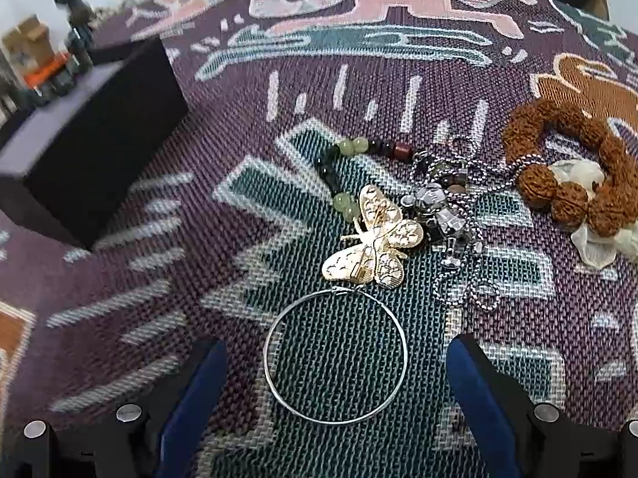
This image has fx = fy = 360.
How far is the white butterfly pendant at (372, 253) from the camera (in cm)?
14.1
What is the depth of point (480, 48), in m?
0.232
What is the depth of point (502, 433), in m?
0.068
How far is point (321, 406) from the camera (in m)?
0.112
